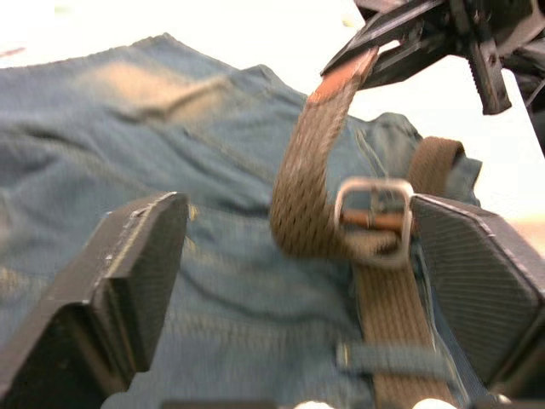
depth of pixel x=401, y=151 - 33.4 centimetres
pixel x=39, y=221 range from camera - 22.2 centimetres
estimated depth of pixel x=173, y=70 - 44.8 centimetres
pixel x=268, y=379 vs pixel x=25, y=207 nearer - pixel x=268, y=379
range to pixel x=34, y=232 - 21.6 centimetres
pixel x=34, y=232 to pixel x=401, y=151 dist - 31.4 centimetres
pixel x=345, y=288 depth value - 21.6 centimetres
